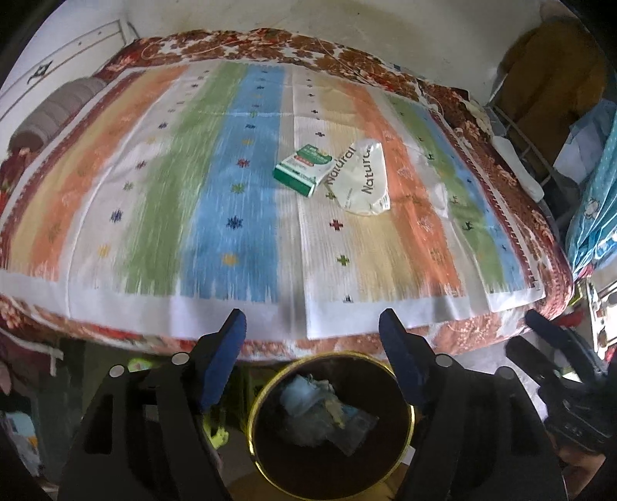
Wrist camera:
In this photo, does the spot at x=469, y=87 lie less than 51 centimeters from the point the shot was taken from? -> No.
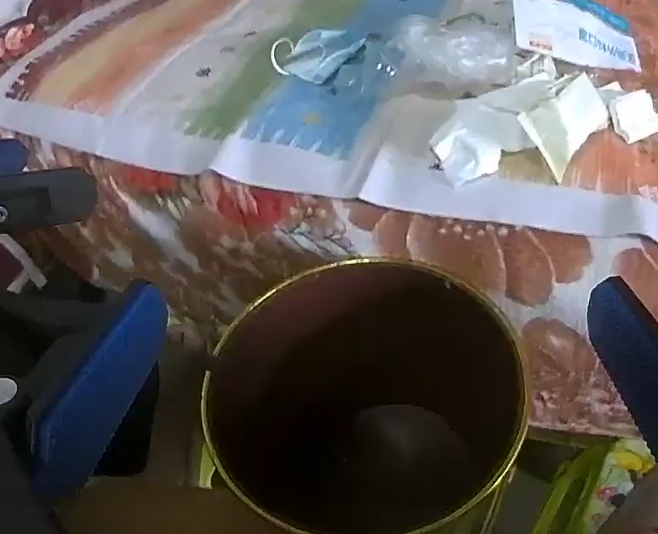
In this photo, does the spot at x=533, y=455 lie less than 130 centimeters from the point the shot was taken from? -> Yes.
